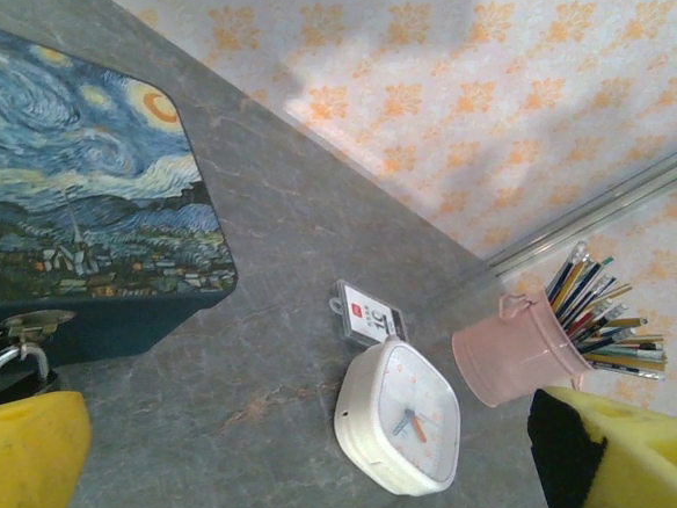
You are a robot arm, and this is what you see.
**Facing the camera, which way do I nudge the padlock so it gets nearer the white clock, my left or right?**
left

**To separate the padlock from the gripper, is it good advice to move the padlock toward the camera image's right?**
no

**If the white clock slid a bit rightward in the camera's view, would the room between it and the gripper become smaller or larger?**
larger

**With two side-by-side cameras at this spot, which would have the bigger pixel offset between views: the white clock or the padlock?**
the padlock

